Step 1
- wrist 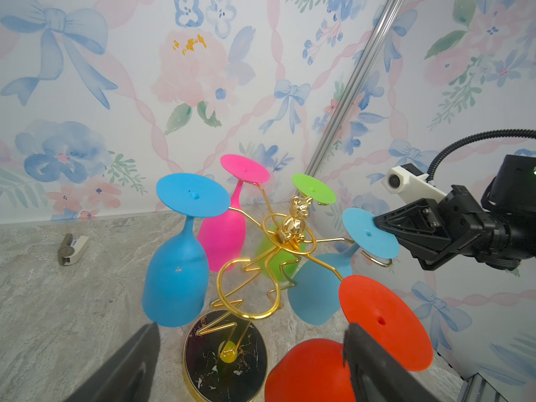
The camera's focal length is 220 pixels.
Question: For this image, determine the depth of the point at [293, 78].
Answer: 26.9 inches

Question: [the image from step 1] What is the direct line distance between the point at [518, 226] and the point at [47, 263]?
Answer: 28.9 inches

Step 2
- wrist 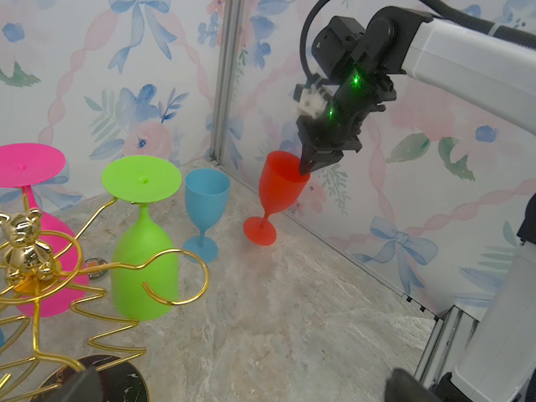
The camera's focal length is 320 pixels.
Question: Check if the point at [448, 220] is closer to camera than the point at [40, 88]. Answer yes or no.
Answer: no

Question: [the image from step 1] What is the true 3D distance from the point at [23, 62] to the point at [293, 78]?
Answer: 23.4 inches

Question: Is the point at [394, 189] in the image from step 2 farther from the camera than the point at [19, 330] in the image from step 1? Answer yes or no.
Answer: yes

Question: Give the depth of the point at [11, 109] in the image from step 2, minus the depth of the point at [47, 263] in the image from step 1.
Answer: 4.8 inches

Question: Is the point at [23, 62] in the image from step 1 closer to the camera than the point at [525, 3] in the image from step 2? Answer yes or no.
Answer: yes

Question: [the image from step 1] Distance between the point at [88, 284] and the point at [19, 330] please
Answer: 4.1 inches

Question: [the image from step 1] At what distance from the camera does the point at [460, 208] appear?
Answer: 11.3 inches

